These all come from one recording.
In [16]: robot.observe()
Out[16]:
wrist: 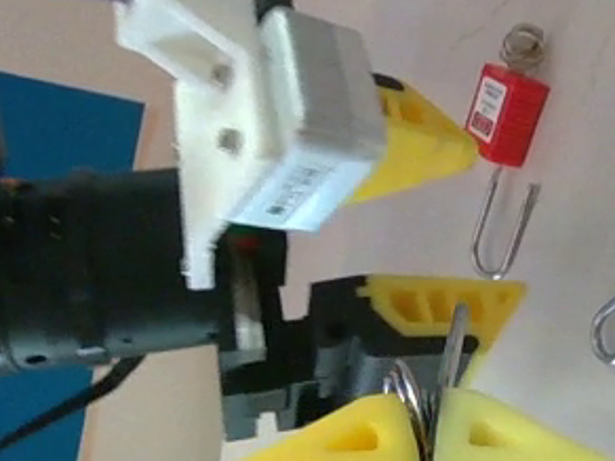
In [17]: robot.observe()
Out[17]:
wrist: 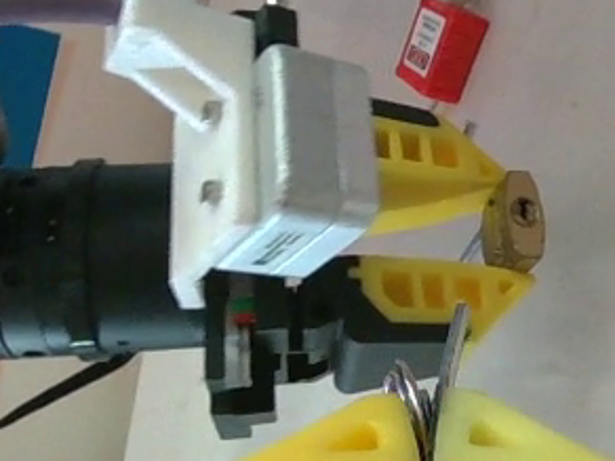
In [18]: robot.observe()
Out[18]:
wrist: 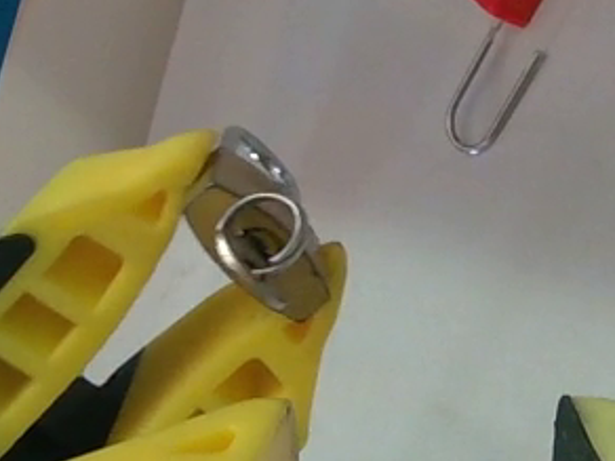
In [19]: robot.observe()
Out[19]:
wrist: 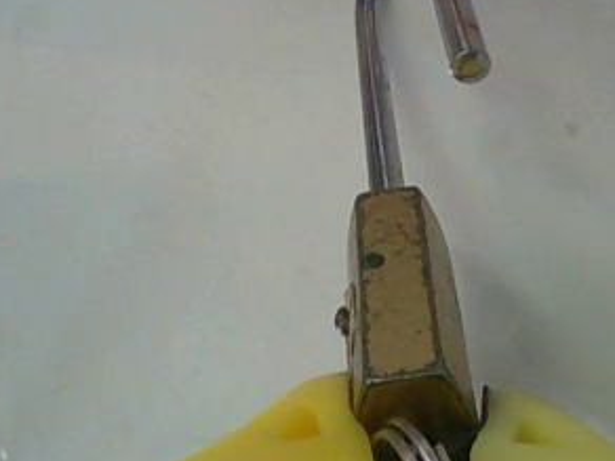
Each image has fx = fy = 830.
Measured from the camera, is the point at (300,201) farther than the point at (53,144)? no
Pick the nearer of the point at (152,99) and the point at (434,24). That's the point at (434,24).
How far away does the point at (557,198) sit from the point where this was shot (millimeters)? Estimated at 105 millimetres.
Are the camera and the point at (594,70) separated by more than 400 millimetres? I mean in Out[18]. no
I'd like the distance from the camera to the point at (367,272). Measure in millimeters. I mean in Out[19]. Estimated at 88 millimetres.
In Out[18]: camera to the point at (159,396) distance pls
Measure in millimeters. 170 millimetres or so.
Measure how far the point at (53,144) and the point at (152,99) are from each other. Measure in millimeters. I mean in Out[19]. approx 53 millimetres
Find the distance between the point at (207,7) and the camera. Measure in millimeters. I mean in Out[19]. It's 169 millimetres away.
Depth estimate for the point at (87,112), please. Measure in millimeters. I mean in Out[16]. 889 millimetres, roughly.
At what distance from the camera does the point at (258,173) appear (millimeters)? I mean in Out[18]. Roughly 156 millimetres from the viewpoint.
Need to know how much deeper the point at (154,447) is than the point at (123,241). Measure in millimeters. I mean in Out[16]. My estimate is 627 millimetres.
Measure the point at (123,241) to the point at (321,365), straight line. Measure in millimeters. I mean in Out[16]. Just about 67 millimetres.
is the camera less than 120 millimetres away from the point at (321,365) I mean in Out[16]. no
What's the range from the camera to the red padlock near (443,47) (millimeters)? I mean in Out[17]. Approximately 386 millimetres.
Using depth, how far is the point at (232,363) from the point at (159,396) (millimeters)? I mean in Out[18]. My estimate is 20 millimetres.
